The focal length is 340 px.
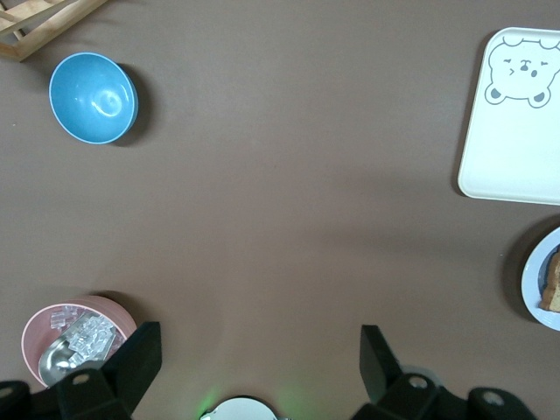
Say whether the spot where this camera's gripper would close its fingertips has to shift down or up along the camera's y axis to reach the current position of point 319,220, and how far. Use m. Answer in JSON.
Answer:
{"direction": "up", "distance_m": 0.050}

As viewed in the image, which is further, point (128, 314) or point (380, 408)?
point (128, 314)

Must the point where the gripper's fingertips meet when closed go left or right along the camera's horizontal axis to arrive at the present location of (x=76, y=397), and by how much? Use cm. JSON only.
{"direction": "left", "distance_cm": 5.0}

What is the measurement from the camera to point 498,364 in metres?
0.662

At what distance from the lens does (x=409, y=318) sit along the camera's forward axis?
0.645 meters

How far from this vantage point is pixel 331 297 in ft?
2.105

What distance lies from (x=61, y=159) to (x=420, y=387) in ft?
2.219

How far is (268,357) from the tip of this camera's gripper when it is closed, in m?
0.560

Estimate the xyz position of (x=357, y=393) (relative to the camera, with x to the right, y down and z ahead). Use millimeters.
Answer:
(153, 367, 689)

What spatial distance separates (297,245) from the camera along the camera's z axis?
2.033 feet

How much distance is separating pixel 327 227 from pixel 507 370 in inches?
18.34

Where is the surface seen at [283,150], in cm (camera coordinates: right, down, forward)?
(0.2, -10.8, 58.1)

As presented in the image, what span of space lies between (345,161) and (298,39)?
20.9 centimetres

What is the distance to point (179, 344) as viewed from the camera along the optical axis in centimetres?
67.7

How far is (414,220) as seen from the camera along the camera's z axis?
1.972 ft

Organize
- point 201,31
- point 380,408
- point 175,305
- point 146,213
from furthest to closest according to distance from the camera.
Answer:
point 175,305 > point 146,213 > point 201,31 > point 380,408

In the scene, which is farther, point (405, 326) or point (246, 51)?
point (405, 326)

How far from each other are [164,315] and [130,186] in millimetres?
258

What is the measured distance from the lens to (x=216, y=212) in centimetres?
61.1

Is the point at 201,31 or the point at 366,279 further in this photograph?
the point at 366,279

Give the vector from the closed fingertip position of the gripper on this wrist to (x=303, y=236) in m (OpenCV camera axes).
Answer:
(0.047, -0.021, 0.451)

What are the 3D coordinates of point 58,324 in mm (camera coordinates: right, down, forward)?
(-424, 208, 634)

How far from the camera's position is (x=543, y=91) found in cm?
54.0

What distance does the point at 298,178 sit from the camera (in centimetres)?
59.1

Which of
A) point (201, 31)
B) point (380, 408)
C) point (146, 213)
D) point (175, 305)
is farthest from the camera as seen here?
point (175, 305)

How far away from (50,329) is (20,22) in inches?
20.56

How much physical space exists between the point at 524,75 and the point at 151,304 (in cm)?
76.4
